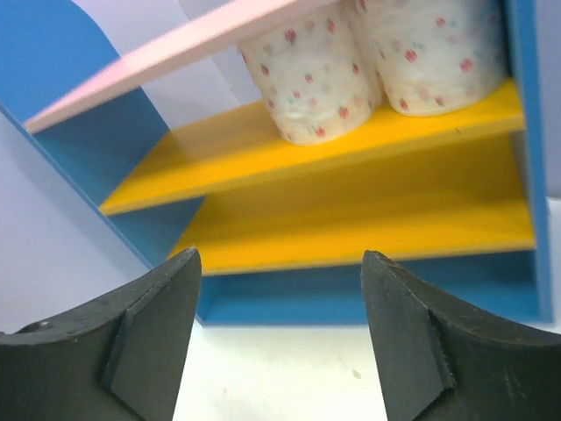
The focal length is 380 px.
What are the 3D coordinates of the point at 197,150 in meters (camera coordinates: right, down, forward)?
(-0.109, -0.080, 0.508)

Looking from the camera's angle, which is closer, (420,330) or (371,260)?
(420,330)

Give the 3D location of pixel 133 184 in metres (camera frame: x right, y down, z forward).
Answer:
(-0.199, -0.035, 0.519)

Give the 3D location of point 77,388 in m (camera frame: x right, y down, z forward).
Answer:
(-0.033, 0.029, 0.063)

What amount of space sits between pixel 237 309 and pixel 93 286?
25.6 cm

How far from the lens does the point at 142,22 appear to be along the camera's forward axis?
0.676 m

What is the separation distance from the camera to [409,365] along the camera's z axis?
93 millimetres

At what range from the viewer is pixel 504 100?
0.292 metres

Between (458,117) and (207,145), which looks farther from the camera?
(207,145)

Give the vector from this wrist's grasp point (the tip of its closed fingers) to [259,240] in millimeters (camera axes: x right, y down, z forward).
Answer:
(-29, 24, 381)

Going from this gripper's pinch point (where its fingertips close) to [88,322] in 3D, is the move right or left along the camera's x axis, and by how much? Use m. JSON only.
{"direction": "left", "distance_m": 0.039}

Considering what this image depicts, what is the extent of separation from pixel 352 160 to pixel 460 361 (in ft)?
0.944

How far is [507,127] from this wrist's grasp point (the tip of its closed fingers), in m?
0.230

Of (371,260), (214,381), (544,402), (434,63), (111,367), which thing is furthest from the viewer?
(214,381)

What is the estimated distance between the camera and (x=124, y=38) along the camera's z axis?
657 mm

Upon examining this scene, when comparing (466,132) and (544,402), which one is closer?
(544,402)

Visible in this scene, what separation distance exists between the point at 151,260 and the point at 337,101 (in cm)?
37.8

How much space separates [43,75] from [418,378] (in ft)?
1.781

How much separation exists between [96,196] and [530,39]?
0.497m

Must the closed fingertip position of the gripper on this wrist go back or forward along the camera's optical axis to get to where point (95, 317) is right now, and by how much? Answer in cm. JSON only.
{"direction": "back", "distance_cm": 6.8}

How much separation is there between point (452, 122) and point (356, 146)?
0.267ft

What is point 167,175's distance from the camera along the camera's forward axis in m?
0.488

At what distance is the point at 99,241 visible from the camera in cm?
66.4

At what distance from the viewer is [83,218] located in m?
0.642

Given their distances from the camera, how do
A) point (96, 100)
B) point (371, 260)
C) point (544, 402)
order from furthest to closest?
point (96, 100)
point (371, 260)
point (544, 402)

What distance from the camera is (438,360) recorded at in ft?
0.248

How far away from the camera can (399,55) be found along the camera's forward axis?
0.301m
